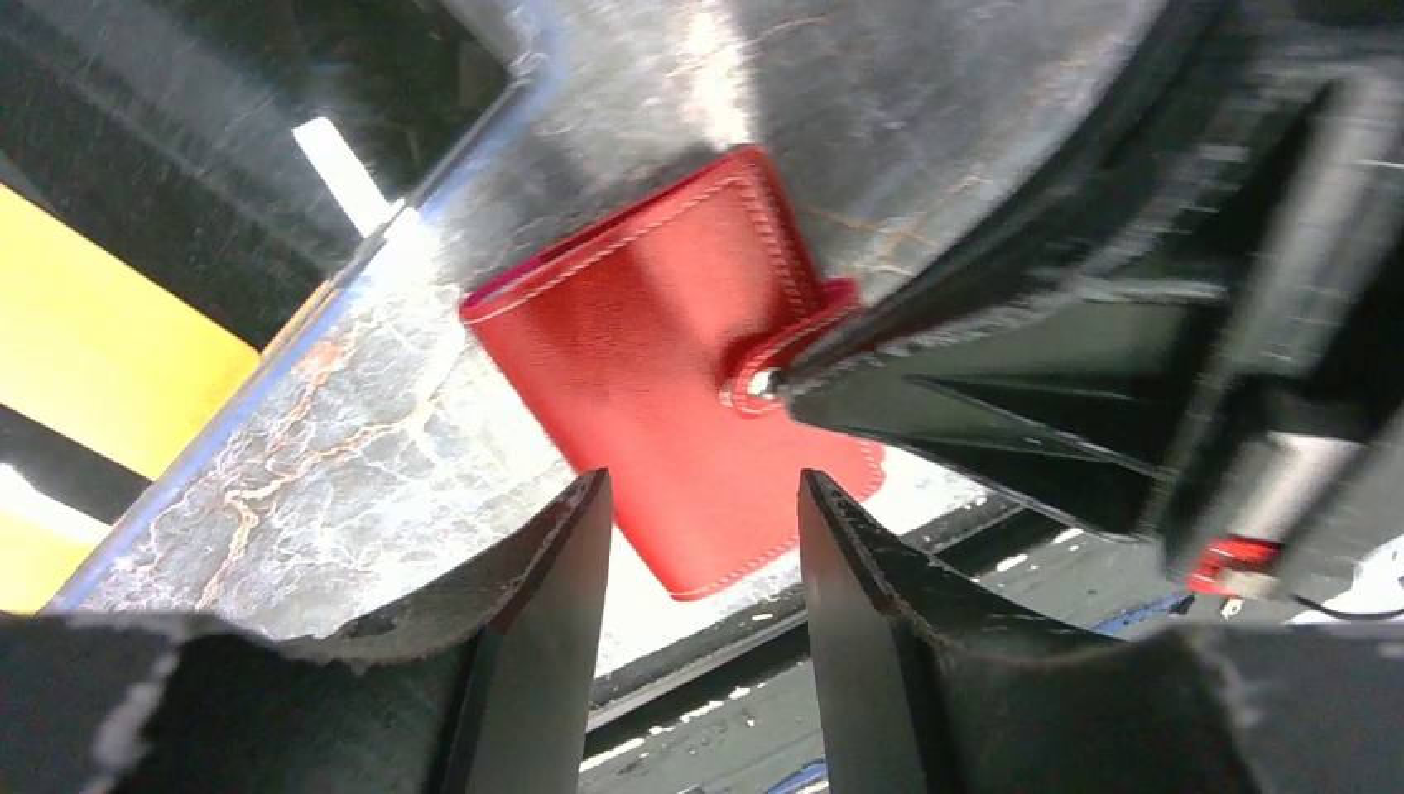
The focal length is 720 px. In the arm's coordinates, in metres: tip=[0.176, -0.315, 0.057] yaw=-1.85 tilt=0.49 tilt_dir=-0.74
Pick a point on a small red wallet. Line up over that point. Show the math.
Small red wallet: at (636, 330)
Where the gripper would land: (674, 418)
Error right in the picture ≈ -0.008 m
Error up in the picture ≈ 0.023 m
Picture right, in the arm's axes = (cos(yaw), sin(yaw)) = (cos(-1.85), sin(-1.85)) = (-0.276, -0.961)
Picture up, in the arm's axes = (-sin(yaw), cos(yaw)) = (0.961, -0.276)
Move = error right × picture right + error up × picture up = -0.008 × (-0.276, -0.961) + 0.023 × (0.961, -0.276) = (0.024, 0.001) m
New position = tip + move = (0.176, -0.315) + (0.024, 0.001) = (0.200, -0.314) m
Length of the move = √(0.024² + 0.001²) = 0.024 m
Lined up to begin with (within 0.02 m)? 0.024 ≥ 0.02, so no
